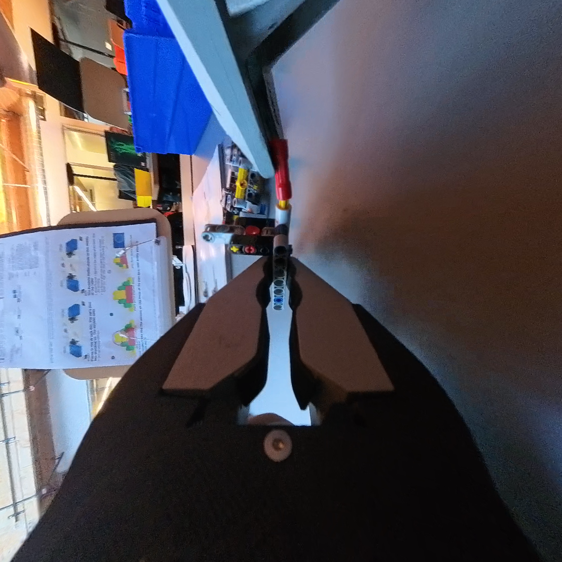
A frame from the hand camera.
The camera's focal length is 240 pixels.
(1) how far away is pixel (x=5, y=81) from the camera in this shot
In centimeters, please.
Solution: It's about 445.1 centimeters away.
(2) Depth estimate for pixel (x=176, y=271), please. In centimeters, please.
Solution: Roughly 77.2 centimeters.
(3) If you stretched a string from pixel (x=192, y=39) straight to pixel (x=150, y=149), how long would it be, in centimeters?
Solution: About 46.2 centimeters apart.
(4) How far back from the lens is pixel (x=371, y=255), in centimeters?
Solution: Its depth is about 11.5 centimeters.
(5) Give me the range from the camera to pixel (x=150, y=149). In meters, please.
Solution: Somewhere near 0.437 meters.
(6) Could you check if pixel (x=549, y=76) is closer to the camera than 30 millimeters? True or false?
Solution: false
